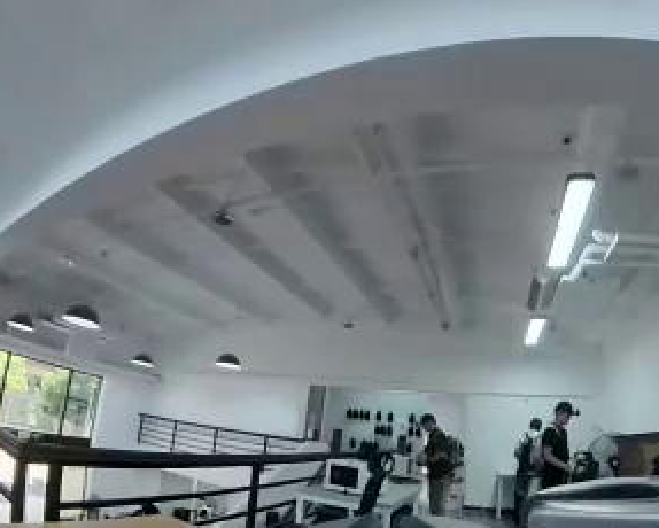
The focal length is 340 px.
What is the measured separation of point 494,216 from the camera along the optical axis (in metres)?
3.315

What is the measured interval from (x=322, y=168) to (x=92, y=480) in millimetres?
9060

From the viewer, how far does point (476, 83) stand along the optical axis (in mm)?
883

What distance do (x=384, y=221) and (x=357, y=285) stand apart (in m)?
1.541

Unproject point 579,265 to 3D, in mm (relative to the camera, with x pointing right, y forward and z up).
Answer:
(2105, 2524, 82)

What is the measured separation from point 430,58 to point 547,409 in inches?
225.81

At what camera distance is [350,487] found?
227.7 cm

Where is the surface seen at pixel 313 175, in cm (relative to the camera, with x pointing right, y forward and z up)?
(-16.9, 361.0, 89.8)

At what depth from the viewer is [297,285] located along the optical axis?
610.6 cm

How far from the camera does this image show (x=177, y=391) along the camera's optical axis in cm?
742.4

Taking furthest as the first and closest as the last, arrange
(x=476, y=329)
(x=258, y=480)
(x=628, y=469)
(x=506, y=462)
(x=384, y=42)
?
1. (x=476, y=329)
2. (x=506, y=462)
3. (x=628, y=469)
4. (x=258, y=480)
5. (x=384, y=42)

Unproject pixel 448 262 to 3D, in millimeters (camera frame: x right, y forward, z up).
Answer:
(1503, 4273, 50)

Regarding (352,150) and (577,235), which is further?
(352,150)

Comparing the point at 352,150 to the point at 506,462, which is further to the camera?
the point at 506,462

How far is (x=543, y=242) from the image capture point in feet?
11.068

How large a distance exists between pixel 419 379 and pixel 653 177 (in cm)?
464.3

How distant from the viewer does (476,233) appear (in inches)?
143.08

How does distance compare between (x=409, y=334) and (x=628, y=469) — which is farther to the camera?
(x=409, y=334)

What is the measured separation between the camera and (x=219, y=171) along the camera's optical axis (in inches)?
150.32

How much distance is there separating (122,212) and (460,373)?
18.902 ft

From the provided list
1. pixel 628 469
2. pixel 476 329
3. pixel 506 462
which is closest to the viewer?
pixel 628 469

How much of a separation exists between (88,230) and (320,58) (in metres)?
5.267

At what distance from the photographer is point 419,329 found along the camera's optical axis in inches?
238.57
